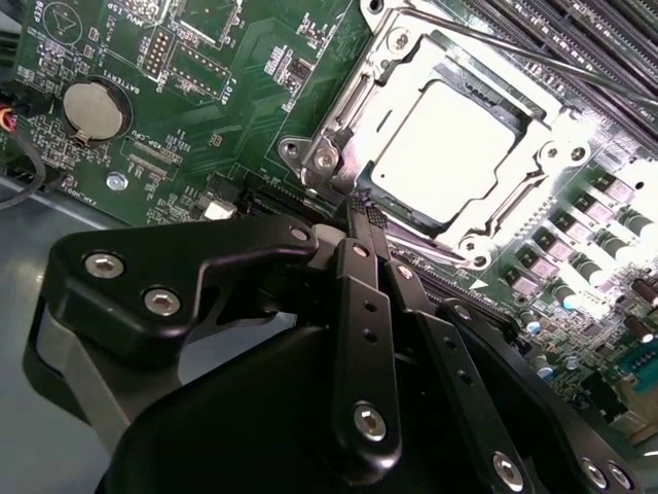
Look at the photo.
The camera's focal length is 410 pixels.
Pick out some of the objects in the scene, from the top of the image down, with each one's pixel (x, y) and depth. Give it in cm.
- green motherboard: [212, 89], 14.3 cm
- black RAM slot: [606, 103], 14.4 cm
- black RAM slot: [260, 198], 15.5 cm
- cylindrical capacitor: [643, 226], 16.1 cm
- cylindrical capacitor: [618, 249], 16.6 cm
- cylindrical capacitor: [588, 270], 17.3 cm
- black RAM slot: [437, 288], 18.1 cm
- cylindrical capacitor: [648, 292], 17.7 cm
- cylindrical capacitor: [567, 297], 17.7 cm
- cylindrical capacitor: [531, 324], 18.5 cm
- cylindrical capacitor: [640, 329], 18.7 cm
- cylindrical capacitor: [572, 363], 20.5 cm
- cylindrical capacitor: [540, 364], 20.0 cm

